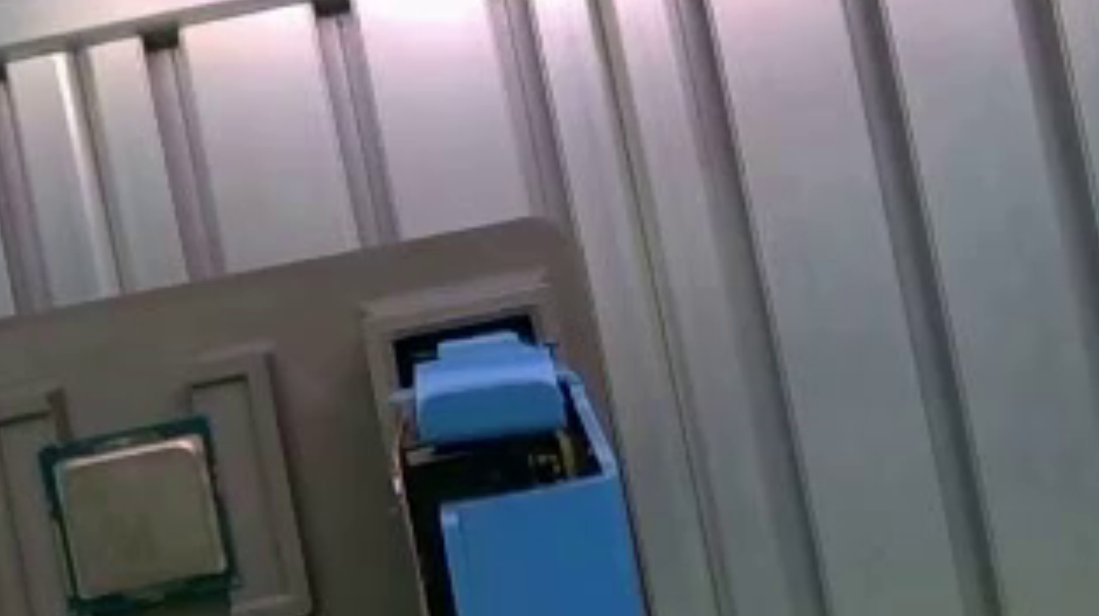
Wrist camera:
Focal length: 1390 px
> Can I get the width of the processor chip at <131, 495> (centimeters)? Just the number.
3.5
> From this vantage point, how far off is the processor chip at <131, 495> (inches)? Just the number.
11.5
